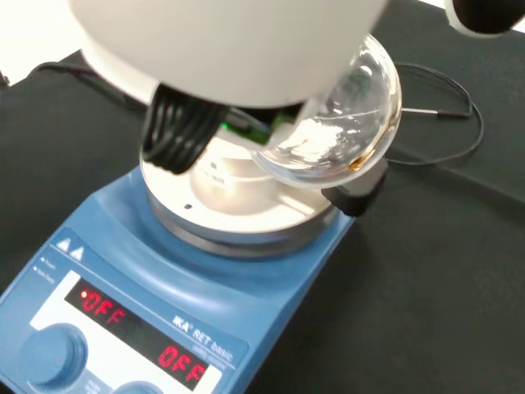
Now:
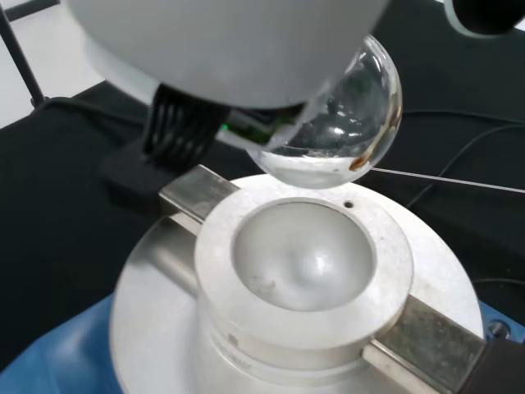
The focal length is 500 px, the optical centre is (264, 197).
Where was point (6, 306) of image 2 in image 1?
[46, 201]
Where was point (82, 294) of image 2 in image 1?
hidden
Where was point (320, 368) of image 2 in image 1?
[260, 175]
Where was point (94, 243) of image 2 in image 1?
[100, 159]
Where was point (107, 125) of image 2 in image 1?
[92, 81]
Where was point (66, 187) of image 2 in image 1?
[70, 125]
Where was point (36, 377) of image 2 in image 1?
[96, 211]
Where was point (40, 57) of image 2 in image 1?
out of view
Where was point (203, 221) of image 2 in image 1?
hidden
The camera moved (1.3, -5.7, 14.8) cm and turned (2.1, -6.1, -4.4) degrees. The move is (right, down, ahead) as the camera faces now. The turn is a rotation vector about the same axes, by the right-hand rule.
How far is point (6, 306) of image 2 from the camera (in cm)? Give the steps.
Same point in image 1: (46, 201)
Lens distortion: small
Corrected for the turn = (46, 201) rotated by (-2.1, 6.1, 4.4) degrees = (106, 205)
Parallax in y = 205 - 306 = -101 px
Pixels from centre = 205 - 197 = 8 px
Depth = (focal length × move down - pixels from centre × move ahead) / parallax = (500 × (-5.7) - 8 × 14.8) / (-101) = (-2850 - 118.4) / (-101) = -2968.4 / (-101) = 29.4 cm
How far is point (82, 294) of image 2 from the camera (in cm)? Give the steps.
Same point in image 1: hidden, so can't triangulate
Depth ≈ 30.2 cm
